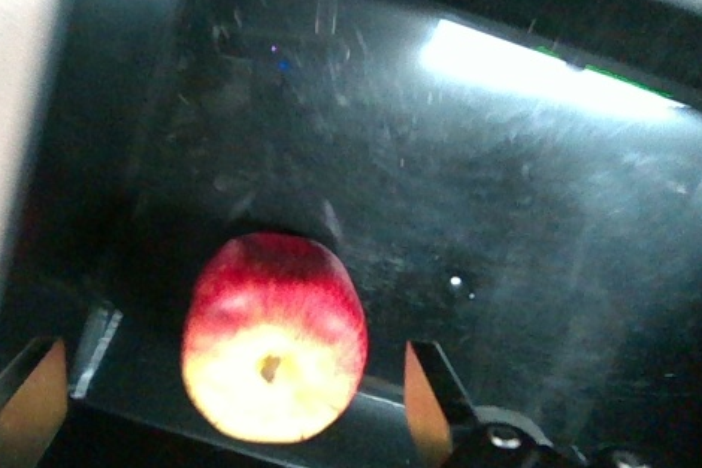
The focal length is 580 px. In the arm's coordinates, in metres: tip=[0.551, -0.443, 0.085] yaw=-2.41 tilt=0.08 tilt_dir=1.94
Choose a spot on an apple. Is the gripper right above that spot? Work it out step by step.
Apple: pixel (275, 326)
Where the gripper would land: (242, 334)
Error right in the picture ~ 0.010 m
Error up in the picture ~ 0.003 m
Picture right, in the arm's axes = (cos(yaw), sin(yaw)) = (cos(-2.41), sin(-2.41)) = (-0.744, -0.668)
Picture up, in the arm's axes = (-sin(yaw), cos(yaw)) = (0.668, -0.744)
Move = error right * picture right + error up * picture up = 0.010 * (-0.744, -0.668) + 0.003 * (0.668, -0.744) = (-0.005, -0.009) m
Target = tip + move = (0.551, -0.443) + (-0.005, -0.009) = (0.546, -0.452) m
Length of the move = sqrt((-0.005)**2 + (-0.009)**2) = 0.010 m
Lined up (within 0.02 m)? 0.010 < 0.02, so yes
